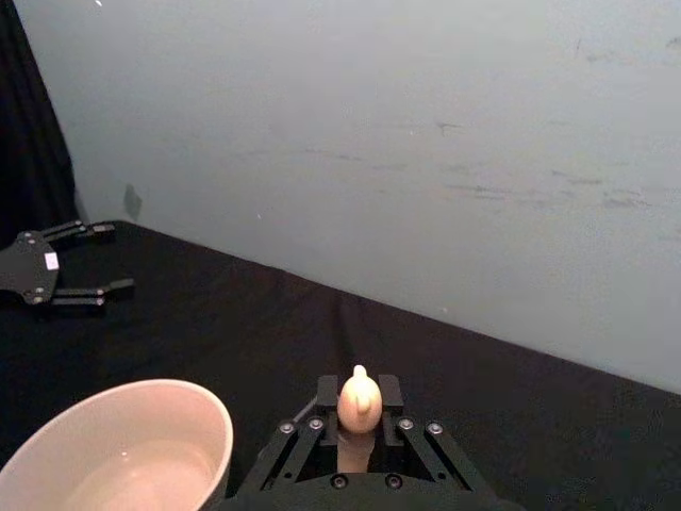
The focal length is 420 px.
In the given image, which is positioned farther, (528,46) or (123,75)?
(123,75)

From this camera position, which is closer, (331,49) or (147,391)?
(147,391)

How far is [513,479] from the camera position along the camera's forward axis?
1.020 feet

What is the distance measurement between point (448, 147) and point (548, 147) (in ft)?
0.297

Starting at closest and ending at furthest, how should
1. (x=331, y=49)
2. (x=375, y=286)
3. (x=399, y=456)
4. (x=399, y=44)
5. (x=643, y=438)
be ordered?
(x=399, y=456)
(x=643, y=438)
(x=399, y=44)
(x=331, y=49)
(x=375, y=286)

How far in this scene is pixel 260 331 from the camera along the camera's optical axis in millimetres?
475

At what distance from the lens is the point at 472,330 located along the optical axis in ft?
1.553

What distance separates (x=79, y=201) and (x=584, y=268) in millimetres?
968

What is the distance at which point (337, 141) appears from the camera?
1.584ft

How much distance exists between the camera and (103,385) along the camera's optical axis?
16.15 inches

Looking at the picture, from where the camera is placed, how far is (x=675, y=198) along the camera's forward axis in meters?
0.327

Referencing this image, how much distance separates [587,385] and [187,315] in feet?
1.424

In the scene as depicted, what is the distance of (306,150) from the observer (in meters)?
0.513

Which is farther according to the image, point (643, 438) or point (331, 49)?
point (331, 49)

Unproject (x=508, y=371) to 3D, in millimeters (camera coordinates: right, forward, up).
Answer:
(163, 399, -110)

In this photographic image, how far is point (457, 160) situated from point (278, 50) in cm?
24.5

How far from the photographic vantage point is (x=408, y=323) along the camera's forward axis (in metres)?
0.475

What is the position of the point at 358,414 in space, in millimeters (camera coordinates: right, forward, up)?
(7, 142, -54)

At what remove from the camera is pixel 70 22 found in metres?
0.687

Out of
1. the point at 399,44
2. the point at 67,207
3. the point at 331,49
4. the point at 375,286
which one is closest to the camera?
the point at 399,44

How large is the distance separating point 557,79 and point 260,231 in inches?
16.40

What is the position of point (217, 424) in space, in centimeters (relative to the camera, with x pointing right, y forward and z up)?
(-8.0, 27.6, -11.2)

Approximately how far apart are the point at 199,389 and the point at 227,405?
0.336 feet
